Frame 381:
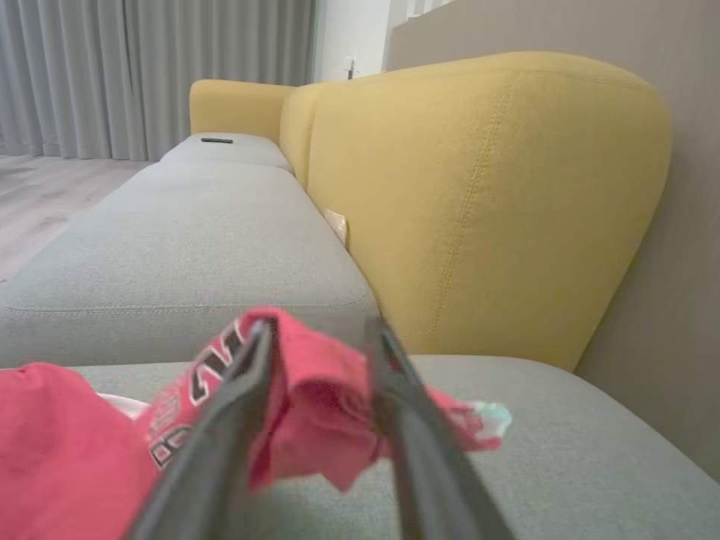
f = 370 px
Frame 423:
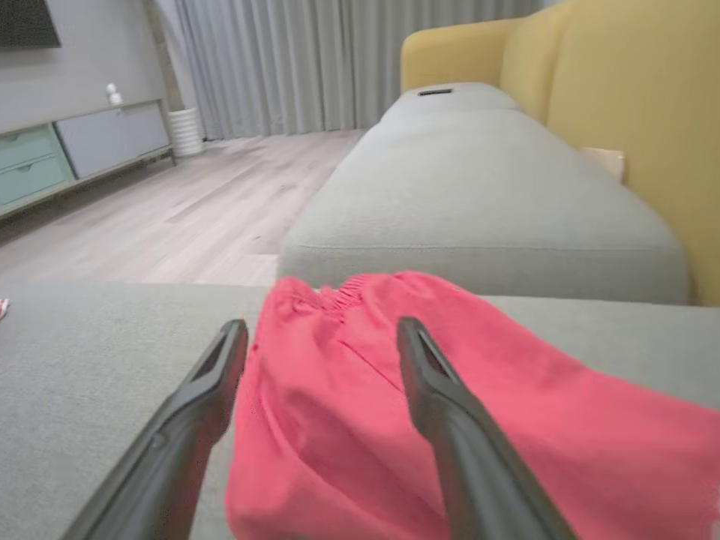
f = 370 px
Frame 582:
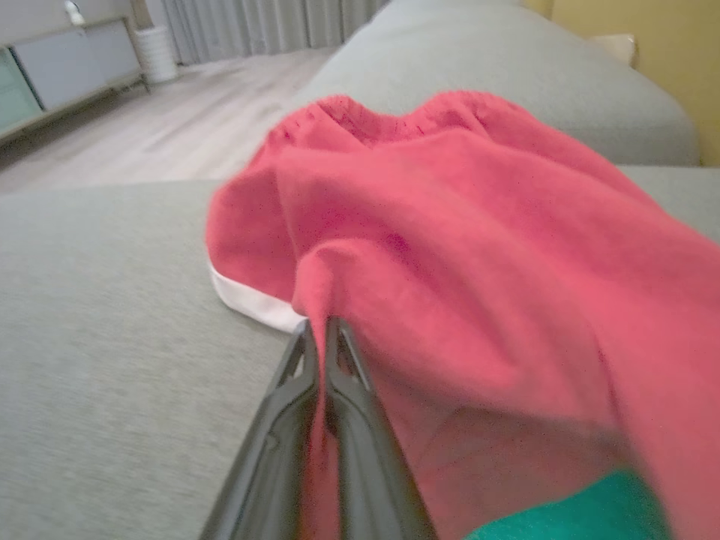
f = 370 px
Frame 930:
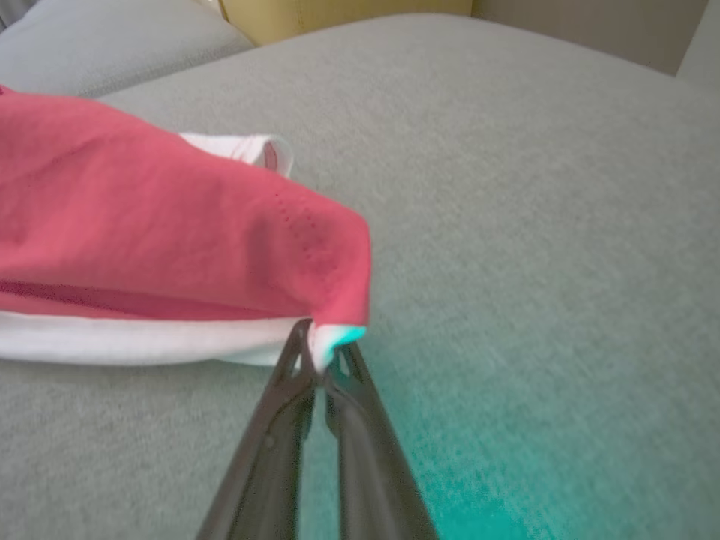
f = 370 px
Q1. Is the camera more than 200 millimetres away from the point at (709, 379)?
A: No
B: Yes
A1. A

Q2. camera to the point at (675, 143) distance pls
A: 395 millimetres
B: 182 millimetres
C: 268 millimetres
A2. B

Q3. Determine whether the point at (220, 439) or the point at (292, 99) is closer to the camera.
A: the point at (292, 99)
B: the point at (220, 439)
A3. B

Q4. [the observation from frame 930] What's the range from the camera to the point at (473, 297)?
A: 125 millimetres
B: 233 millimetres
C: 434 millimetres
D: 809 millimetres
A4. A

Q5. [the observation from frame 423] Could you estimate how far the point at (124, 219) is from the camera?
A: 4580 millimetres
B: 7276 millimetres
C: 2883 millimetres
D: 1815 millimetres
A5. D

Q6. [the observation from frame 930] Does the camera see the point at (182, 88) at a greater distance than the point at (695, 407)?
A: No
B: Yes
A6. B

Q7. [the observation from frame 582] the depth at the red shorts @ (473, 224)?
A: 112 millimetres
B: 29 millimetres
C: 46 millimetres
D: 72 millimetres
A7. A

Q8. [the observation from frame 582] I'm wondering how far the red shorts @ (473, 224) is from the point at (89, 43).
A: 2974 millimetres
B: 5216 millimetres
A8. A

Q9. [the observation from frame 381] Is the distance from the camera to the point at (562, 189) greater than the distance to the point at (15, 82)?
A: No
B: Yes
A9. A

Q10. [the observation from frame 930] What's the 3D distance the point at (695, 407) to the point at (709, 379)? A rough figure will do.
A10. 11 millimetres

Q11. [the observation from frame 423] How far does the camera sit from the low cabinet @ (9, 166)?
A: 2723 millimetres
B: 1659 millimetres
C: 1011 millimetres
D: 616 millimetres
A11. B

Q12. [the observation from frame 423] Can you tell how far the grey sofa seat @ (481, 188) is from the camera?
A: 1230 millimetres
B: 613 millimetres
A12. B

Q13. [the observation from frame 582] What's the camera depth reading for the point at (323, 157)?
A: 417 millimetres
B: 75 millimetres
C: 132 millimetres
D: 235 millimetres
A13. C

